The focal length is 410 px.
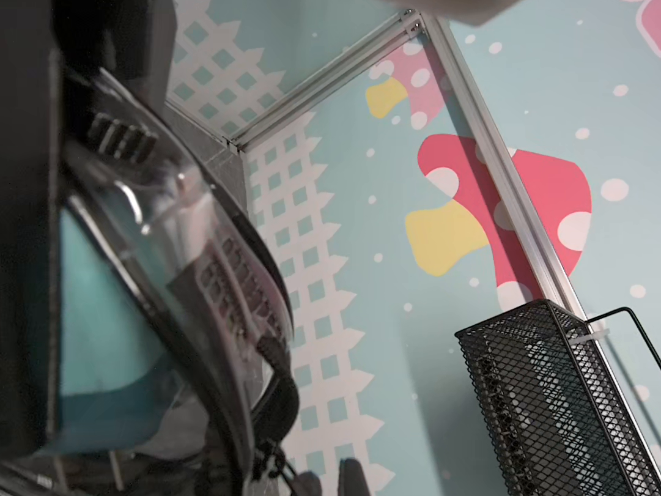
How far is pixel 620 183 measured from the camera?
1.661 feet

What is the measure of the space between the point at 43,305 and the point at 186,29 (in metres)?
0.724

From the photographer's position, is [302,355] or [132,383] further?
[302,355]

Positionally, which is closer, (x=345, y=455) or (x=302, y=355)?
(x=345, y=455)

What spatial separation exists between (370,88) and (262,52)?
0.664 ft

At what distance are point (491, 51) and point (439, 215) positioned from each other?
0.256 m

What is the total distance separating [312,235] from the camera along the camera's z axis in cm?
72.9

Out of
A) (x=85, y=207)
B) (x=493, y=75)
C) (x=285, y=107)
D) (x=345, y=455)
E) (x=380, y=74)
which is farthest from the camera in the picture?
(x=285, y=107)

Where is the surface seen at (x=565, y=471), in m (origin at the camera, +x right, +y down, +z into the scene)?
(0.176, 0.157, 0.305)

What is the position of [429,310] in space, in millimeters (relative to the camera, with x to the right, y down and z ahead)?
(138, 83, 578)

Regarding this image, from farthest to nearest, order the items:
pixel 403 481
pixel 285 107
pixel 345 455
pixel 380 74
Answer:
pixel 285 107
pixel 380 74
pixel 345 455
pixel 403 481

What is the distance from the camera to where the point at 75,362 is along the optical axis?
6.6 cm

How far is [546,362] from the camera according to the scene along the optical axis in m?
0.328

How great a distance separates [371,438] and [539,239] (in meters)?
0.326

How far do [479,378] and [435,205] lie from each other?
1.046 ft

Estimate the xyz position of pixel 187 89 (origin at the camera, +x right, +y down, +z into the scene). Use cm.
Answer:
(-26.5, -27.0, 76.2)

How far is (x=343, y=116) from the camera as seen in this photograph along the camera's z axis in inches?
30.54

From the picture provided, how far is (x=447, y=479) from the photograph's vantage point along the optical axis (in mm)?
498

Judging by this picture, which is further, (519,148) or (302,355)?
(302,355)

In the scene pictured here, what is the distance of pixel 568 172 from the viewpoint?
1.774 ft

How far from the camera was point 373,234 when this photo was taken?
2.180 ft

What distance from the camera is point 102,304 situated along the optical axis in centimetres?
6.4

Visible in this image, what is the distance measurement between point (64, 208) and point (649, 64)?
0.676 meters
